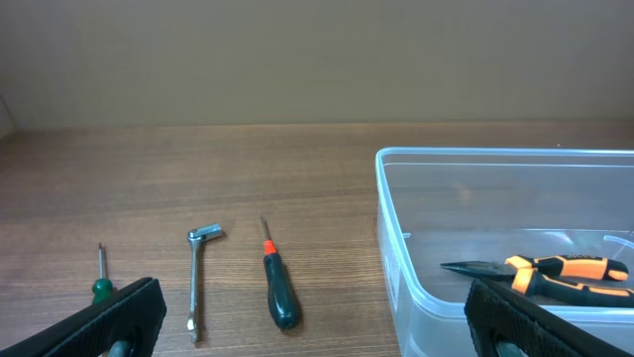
If the wrench @ column 205, row 233 had been mistakenly moved to exactly where the green-handled screwdriver @ column 102, row 288 is, which way would it need to go back in the image, left or right?
A. right
B. left
=> A
Working right-to-left across the frame, which of the wrench @ column 205, row 233 and the green-handled screwdriver @ column 102, row 288 gets handled last, the green-handled screwdriver @ column 102, row 288 or the wrench @ column 205, row 233?
A. the green-handled screwdriver
B. the wrench
=> A
